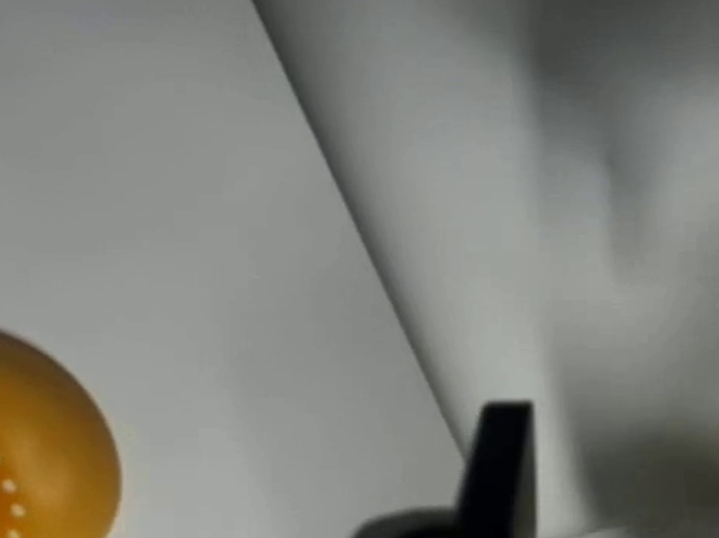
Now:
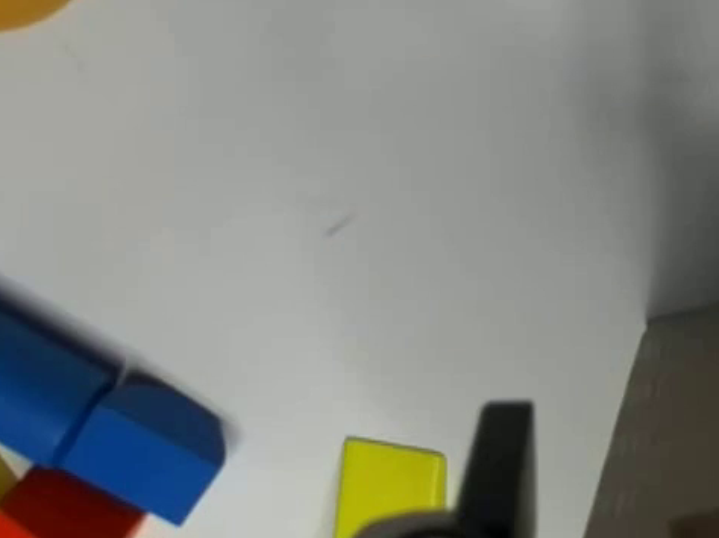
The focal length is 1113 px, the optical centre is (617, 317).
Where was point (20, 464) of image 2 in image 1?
out of view
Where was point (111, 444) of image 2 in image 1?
out of view
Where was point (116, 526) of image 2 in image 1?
out of view
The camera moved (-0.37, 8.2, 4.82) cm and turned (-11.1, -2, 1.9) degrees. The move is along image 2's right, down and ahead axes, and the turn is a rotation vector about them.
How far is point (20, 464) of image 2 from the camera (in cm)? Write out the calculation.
Same point in image 1: out of view, so can't triangulate
Depth by eye: about 32.2 cm
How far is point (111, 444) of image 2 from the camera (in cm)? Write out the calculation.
Same point in image 1: out of view, so can't triangulate
Depth by eye: about 28.7 cm
